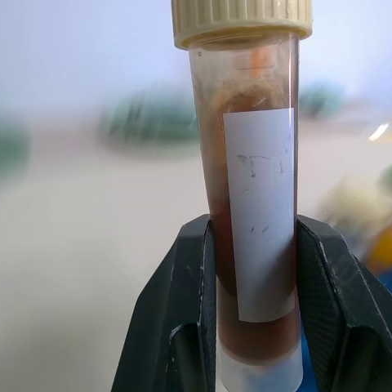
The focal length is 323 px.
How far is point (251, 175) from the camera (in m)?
0.075
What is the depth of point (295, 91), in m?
0.077
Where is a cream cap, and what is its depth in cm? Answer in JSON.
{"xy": [241, 20], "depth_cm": 6.4}
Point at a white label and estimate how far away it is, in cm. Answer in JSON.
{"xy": [260, 211], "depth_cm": 7.8}
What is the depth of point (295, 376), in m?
0.098
